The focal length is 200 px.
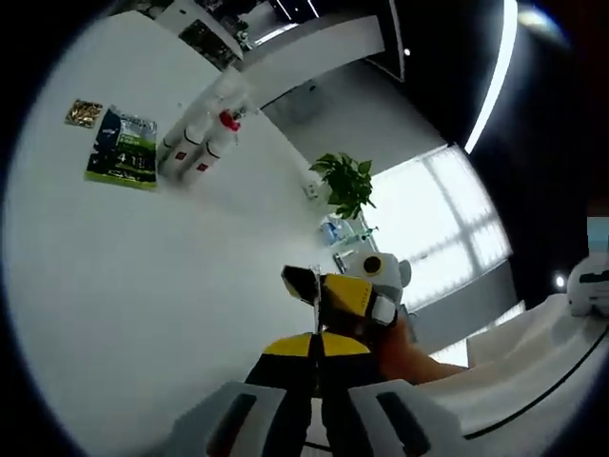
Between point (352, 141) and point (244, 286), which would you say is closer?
point (244, 286)

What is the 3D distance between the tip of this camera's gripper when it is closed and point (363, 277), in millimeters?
127

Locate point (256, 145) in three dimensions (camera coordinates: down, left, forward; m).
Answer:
(-0.358, 0.212, 0.665)

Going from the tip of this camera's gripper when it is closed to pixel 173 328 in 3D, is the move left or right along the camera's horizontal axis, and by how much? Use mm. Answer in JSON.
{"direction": "left", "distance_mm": 157}

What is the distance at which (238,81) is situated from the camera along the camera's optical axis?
0.190 meters

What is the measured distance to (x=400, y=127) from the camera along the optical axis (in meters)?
2.301

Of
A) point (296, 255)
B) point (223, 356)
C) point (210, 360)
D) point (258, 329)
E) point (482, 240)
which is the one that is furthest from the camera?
point (482, 240)

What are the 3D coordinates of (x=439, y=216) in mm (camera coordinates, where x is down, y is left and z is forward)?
(-307, -1534, 2104)

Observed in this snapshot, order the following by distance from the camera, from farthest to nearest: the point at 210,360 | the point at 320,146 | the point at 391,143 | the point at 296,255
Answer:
the point at 320,146 → the point at 391,143 → the point at 296,255 → the point at 210,360

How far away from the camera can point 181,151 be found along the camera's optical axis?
0.709 ft

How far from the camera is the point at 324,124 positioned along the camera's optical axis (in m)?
2.637

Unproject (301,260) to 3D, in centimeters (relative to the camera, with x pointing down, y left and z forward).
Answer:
(5.6, 3.7, 60.1)

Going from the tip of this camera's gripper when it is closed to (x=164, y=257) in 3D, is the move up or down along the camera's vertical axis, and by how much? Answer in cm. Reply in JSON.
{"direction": "up", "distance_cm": 3.1}

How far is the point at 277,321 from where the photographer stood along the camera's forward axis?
362mm

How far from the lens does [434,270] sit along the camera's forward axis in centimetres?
207.3

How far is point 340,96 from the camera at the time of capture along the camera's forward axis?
2.600m

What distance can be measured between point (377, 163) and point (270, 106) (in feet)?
7.332

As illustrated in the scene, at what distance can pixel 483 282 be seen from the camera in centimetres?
182.2

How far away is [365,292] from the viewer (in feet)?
0.469

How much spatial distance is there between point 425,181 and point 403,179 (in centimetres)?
29.6

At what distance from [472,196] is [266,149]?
255.3 centimetres

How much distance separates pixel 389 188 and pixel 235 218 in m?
2.339

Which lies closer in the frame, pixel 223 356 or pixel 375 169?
pixel 223 356

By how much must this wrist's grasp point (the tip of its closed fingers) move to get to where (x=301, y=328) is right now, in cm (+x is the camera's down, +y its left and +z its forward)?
(14.7, 2.6, 30.1)

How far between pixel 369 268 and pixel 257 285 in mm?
218

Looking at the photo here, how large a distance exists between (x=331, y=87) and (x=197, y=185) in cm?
348.0

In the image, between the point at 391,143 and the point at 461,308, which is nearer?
the point at 461,308
